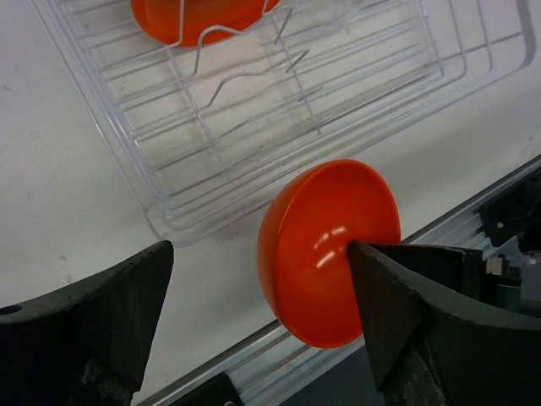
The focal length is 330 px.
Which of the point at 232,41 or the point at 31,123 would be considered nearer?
the point at 31,123

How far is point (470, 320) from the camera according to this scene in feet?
0.209

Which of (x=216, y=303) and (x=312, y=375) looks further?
(x=312, y=375)

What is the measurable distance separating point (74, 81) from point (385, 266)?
1.024 feet

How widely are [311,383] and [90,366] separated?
37.5cm

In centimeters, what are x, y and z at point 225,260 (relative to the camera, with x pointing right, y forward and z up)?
(-5.5, 35.9, -5.9)

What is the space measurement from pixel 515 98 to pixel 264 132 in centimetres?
40.3

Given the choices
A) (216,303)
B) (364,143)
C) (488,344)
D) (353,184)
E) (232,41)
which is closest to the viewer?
(488,344)

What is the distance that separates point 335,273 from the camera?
23.4cm

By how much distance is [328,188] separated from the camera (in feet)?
0.756

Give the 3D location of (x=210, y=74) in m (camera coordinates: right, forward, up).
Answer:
(-0.067, 0.332, 0.133)

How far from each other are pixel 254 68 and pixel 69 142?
0.193m

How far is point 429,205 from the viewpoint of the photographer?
45.2 cm

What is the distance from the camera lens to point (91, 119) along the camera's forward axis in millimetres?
300

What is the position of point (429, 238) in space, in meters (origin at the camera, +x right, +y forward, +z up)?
(0.213, 0.453, -0.046)

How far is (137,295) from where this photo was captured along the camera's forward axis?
0.122 metres

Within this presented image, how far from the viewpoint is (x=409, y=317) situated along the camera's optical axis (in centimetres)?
8.6

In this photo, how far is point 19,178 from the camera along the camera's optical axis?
0.936 ft

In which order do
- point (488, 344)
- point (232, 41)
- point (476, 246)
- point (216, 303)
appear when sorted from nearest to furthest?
point (488, 344) → point (232, 41) → point (216, 303) → point (476, 246)

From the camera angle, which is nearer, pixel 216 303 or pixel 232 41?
pixel 232 41

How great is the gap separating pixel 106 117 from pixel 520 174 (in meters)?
0.572

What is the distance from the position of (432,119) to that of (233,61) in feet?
0.899

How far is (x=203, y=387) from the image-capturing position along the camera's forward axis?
1.155ft
